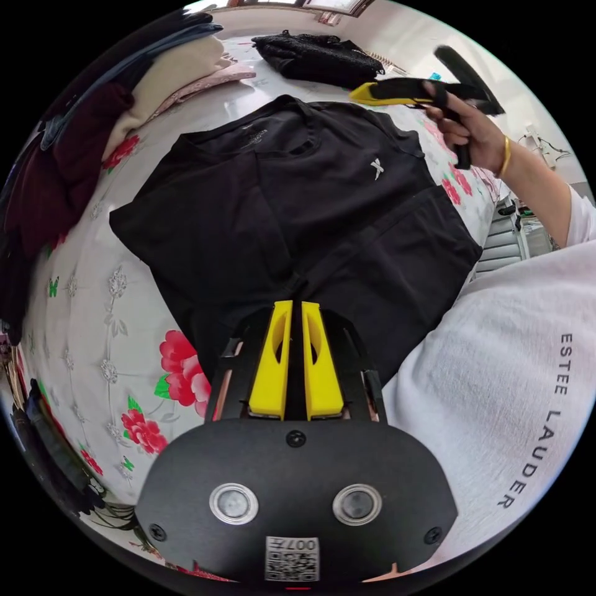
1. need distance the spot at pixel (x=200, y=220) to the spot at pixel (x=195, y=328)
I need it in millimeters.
About 133 millimeters, straight-line.
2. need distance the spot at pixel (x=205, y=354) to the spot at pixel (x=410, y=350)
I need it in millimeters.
About 308 millimeters, straight-line.
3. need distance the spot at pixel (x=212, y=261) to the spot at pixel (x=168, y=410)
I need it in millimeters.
About 231 millimeters, straight-line.
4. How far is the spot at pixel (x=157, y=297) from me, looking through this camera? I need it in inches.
It's about 7.5 inches away.
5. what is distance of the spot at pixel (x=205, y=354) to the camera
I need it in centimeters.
About 19.2 centimeters.
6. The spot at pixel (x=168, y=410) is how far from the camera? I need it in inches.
7.4 inches.
